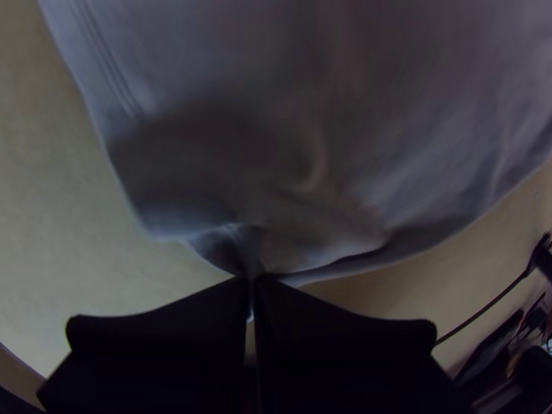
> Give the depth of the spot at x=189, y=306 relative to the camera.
Approximately 6.2 cm
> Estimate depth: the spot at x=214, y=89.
Approximately 7.9 cm
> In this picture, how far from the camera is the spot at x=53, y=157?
Approximately 8.1 cm
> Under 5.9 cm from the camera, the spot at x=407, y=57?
No
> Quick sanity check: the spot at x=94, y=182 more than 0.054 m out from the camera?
Yes
